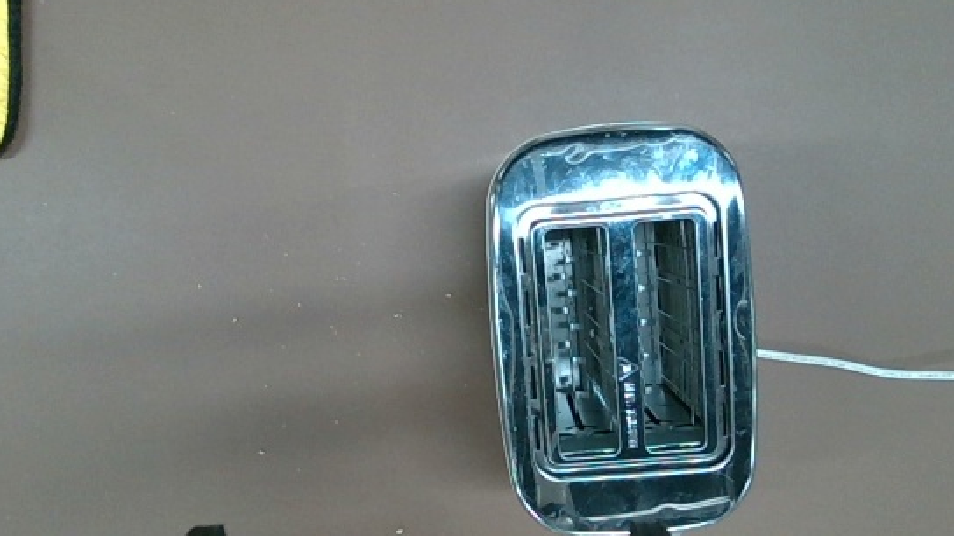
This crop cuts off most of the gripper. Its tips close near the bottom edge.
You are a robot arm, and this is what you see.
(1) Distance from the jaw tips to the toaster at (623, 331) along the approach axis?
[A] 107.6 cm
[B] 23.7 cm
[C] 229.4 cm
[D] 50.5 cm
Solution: [B] 23.7 cm
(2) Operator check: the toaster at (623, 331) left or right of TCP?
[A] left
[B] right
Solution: [B] right
